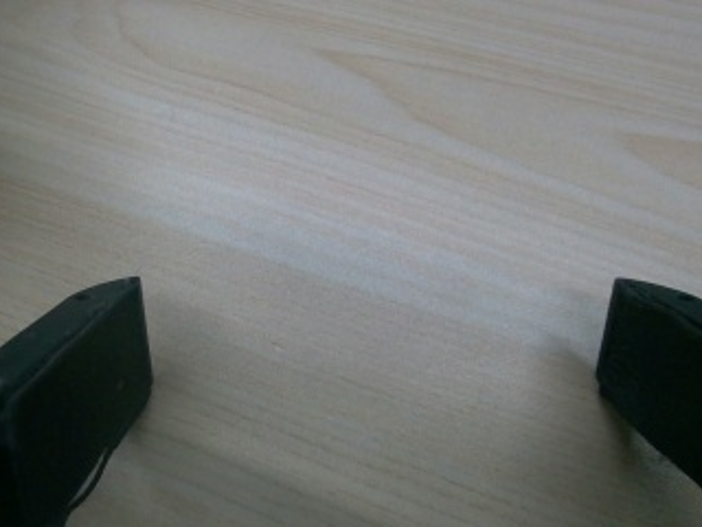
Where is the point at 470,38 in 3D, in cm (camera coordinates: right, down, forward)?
(3.7, -7.0, 14.9)

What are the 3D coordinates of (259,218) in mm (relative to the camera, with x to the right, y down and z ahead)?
(-23, -11, 118)

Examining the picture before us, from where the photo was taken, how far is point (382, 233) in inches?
4.60

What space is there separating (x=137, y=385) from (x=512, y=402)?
7.3 cm

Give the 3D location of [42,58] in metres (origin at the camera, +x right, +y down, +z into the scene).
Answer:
(-0.096, -0.064, 0.143)

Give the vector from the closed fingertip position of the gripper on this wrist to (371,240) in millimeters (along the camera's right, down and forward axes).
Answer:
(1, -14, 3)

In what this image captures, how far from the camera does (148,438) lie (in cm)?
9.4

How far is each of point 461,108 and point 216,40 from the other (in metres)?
0.078

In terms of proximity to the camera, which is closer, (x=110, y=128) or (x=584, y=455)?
(x=584, y=455)

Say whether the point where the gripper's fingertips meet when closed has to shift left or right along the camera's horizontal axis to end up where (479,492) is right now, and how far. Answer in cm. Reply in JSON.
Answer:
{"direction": "right", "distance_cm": 2.1}

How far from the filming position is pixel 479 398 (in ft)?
0.327

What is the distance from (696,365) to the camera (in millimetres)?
69

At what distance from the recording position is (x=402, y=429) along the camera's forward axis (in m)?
0.096

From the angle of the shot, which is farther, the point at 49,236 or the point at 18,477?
the point at 49,236

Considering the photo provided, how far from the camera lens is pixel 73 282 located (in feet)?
0.356

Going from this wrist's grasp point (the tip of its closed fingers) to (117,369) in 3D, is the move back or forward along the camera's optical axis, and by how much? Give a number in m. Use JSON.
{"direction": "back", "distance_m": 0.039}

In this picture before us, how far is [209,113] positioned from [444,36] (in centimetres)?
7.6

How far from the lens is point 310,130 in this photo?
131 mm

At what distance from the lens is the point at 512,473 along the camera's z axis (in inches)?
3.68

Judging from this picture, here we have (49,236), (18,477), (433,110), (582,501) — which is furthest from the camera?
(433,110)

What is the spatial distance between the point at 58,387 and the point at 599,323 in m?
0.105

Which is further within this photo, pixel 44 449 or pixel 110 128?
pixel 110 128

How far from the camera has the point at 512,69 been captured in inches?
5.64

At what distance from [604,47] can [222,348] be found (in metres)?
0.143

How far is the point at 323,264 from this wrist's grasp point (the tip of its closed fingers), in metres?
0.013

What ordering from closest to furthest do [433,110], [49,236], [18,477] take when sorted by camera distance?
[18,477], [49,236], [433,110]

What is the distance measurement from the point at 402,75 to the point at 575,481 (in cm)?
11.2
